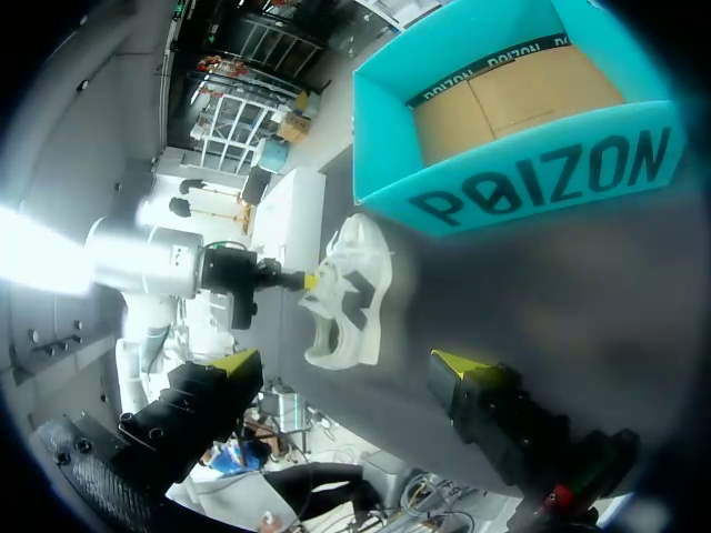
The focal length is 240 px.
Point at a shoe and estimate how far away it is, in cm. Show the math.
Pixel: (353, 272)
Opposite edges: (332, 368), (359, 213)
Apparent span = √((359 − 332)² + (368 − 213)²) = 157 px
Physical span ≈ 27.8 cm
Depth = focal length × physical span ÷ apparent span = 240 × 27.8 ÷ 157 = 42.5 cm
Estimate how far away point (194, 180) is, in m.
3.879
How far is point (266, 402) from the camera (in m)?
1.861
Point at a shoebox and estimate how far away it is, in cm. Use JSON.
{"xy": [294, 127], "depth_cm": 277.7}
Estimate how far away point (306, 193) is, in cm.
60.2
